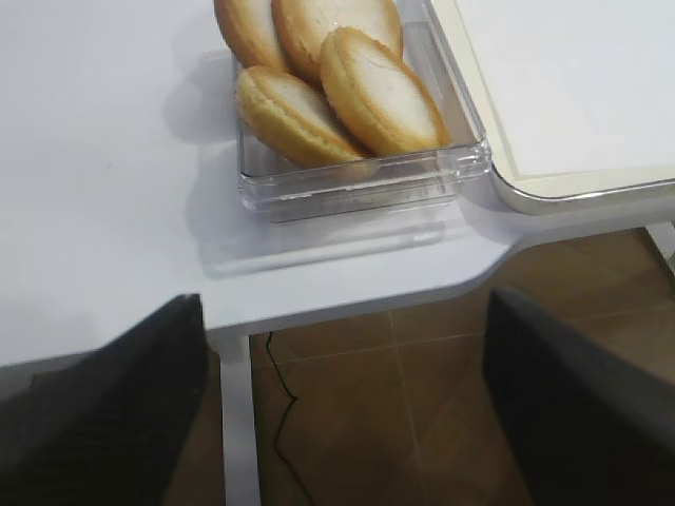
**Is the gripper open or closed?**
Open

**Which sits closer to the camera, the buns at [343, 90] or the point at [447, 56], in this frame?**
the buns at [343, 90]

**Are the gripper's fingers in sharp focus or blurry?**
Blurry

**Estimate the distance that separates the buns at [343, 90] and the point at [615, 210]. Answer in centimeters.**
roughly 16.9 centimetres

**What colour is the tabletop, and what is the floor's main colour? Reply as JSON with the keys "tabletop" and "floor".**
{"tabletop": "white", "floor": "brown"}

